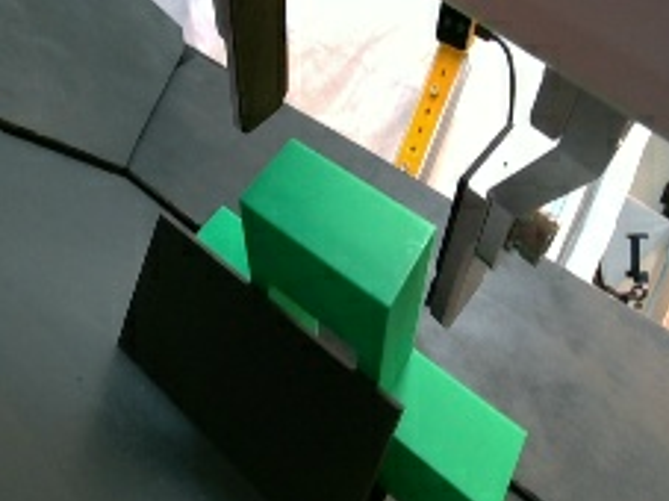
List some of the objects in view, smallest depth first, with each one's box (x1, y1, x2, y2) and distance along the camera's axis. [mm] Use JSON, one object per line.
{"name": "green block", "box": [242, 141, 433, 383], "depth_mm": 145}
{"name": "green block", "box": [197, 206, 318, 336], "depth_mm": 226}
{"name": "yellow metal bar", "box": [395, 44, 469, 177], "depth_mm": 565}

